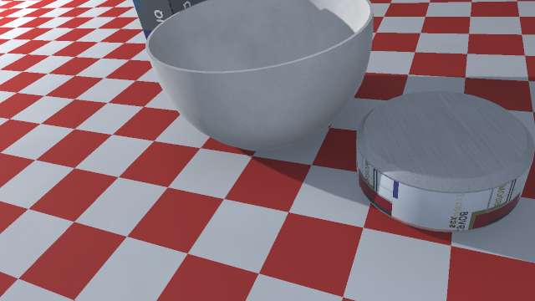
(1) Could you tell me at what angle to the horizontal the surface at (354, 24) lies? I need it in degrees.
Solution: 83 deg
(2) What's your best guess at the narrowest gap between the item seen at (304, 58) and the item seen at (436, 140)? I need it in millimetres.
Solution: 16 millimetres
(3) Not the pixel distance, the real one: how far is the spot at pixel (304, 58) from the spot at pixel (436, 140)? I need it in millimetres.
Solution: 78 millimetres
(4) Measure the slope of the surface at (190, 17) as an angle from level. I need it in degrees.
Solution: 89 deg
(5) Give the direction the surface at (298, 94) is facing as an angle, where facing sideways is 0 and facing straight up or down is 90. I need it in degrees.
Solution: 4 deg
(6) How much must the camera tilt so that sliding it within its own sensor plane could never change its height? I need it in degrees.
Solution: 53 deg
